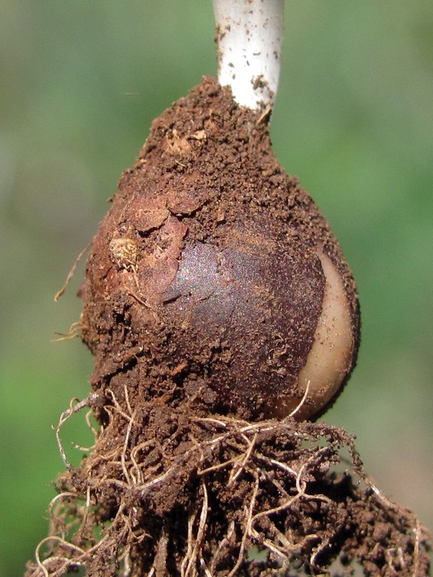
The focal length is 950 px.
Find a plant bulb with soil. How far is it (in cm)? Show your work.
Position in the image: (221, 271)
Endpoints: (169, 109), (267, 415)
Span in pixels = √((267 − 169)² + (415 − 109)²) = 321 px
Real span ≈ 2.3 cm
Depth = focal length × real span / span in pixels = 950 × 2.3 / 321 = 6.8 cm
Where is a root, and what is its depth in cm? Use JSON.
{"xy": [71, 273], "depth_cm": 7.5}
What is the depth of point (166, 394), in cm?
6.6
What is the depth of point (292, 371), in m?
0.067
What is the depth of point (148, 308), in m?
0.066
